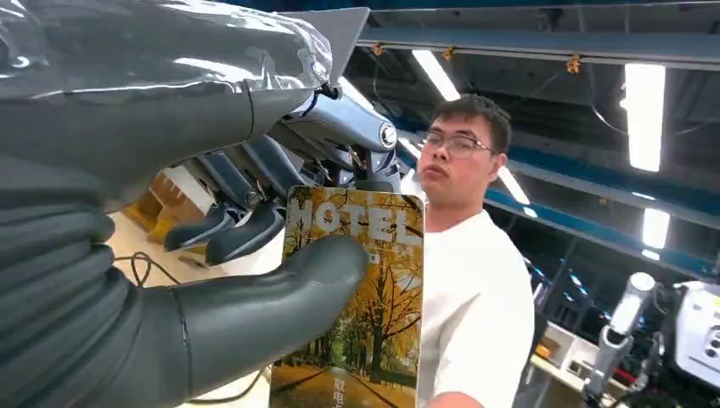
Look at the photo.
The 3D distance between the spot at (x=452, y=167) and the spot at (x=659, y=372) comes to 150 centimeters.
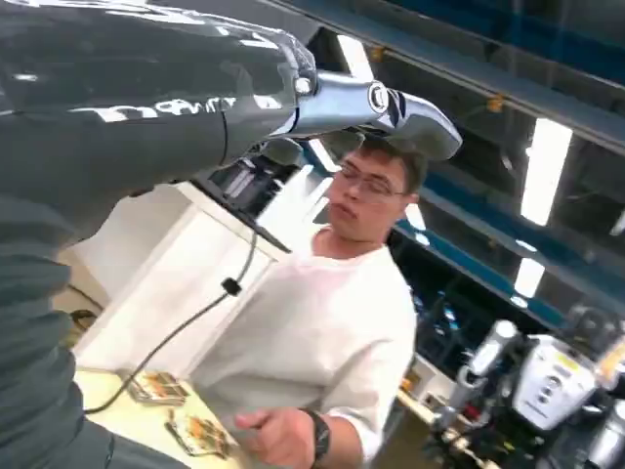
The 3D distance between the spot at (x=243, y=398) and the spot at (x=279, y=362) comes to 9 centimeters.
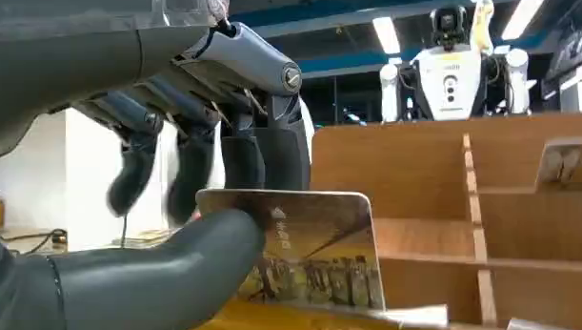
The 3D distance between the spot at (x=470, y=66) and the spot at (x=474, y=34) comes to 15 centimeters.
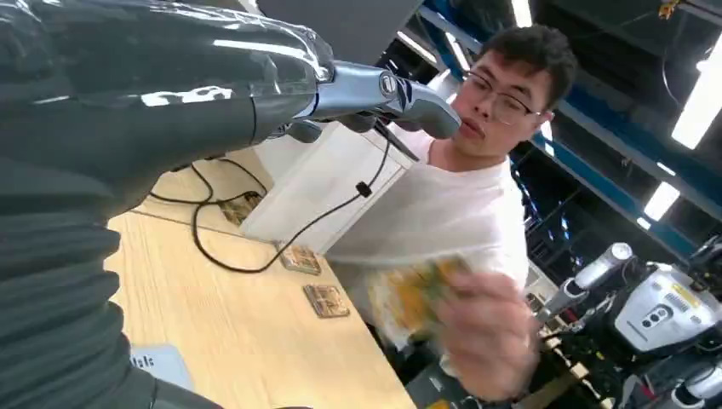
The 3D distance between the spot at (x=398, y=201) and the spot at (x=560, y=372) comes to 154 centimeters.
